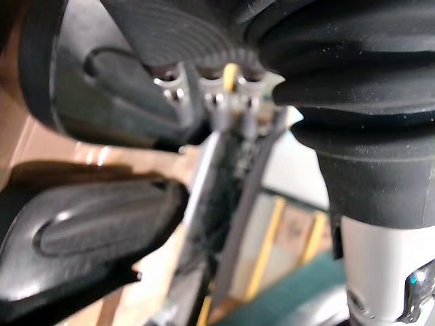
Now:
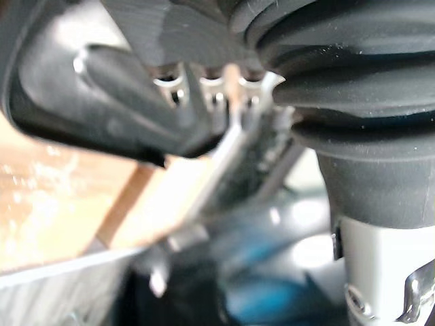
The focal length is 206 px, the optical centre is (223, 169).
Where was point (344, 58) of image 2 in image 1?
on the gripper
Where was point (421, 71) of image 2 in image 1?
on the gripper
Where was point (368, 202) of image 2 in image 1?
on the gripper
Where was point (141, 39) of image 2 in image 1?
on the gripper
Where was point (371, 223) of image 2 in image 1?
on the gripper
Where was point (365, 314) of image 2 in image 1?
on the gripper
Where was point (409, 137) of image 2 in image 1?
on the gripper
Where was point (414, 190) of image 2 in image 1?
on the gripper
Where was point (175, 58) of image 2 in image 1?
on the gripper
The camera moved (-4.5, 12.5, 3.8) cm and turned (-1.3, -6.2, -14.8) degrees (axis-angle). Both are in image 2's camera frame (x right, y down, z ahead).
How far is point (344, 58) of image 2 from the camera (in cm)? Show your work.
Same point in image 1: it moves with the camera, so can't triangulate
Depth by eye ≈ 5.0 cm
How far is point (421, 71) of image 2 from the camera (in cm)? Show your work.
Same point in image 1: it moves with the camera, so can't triangulate
Depth by eye ≈ 4.3 cm
